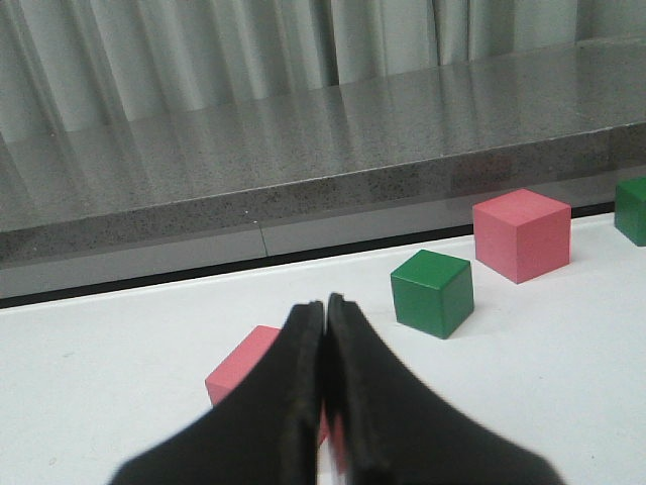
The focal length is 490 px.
what is distance of the pink cube located at (521, 226) to the camera
Reply in plain English.
About 17.0 in.

what is distance of the green cube located at (431, 285) to the camera
Reply in plain English.
About 15.4 in.

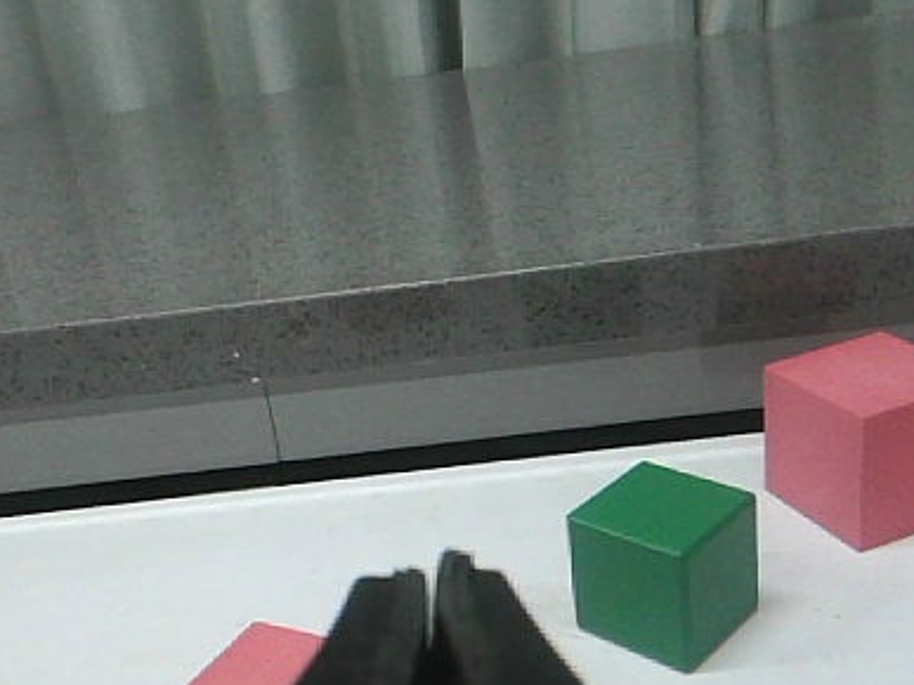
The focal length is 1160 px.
what is distance of the pink cube located at (875, 419) to the camera
Reply in plain English.
About 17.1 in.

what is distance of the green cube located at (664, 539) to the camera
Reply in plain English.
About 15.5 in.

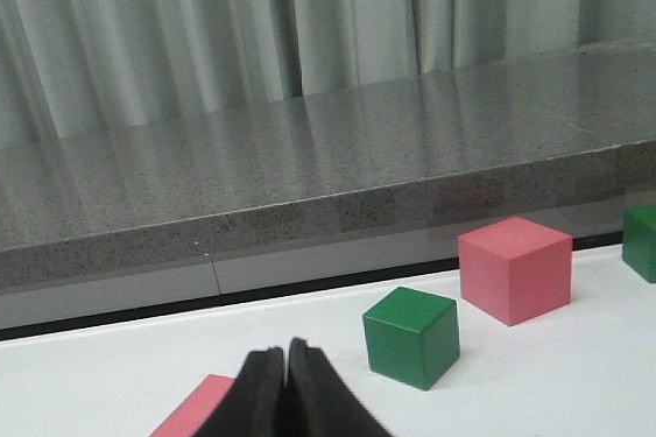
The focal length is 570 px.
what is distance of the green cube located at (411, 329) to the camera
Reply in plain English.
About 15.3 in.

what is distance of the pink cube located at (514, 259) to the camera
Reply in plain English.
About 17.0 in.

